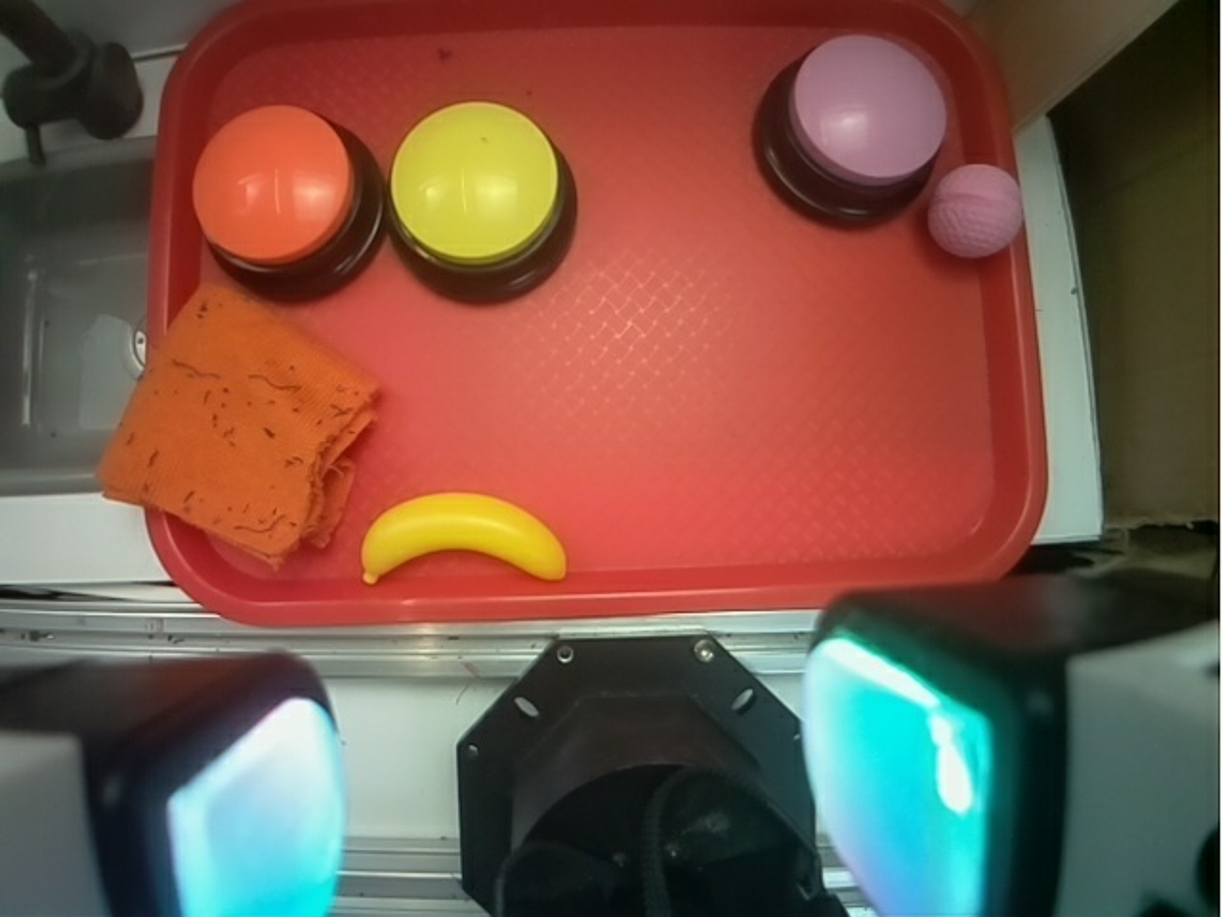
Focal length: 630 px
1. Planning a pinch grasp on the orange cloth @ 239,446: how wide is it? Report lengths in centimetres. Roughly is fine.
My estimate is 9 centimetres.
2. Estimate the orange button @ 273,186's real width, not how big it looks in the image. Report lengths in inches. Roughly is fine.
3 inches
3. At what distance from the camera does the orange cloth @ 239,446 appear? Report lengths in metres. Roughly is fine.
I'd estimate 0.25 metres.
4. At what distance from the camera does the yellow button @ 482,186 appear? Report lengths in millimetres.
About 246 millimetres from the camera.
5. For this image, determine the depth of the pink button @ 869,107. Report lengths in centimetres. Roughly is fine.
Looks like 26 centimetres.
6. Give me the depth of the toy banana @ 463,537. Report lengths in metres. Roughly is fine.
0.26 metres, roughly.
